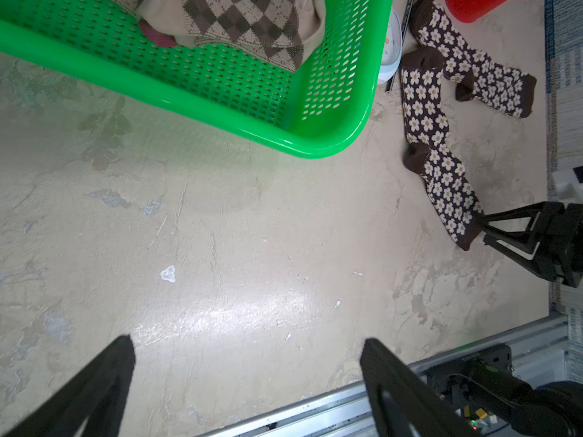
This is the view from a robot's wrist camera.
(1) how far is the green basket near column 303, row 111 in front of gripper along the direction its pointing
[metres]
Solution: 0.25 metres
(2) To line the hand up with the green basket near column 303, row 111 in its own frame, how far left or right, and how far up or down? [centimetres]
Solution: 6 centimetres to the right, 6 centimetres up
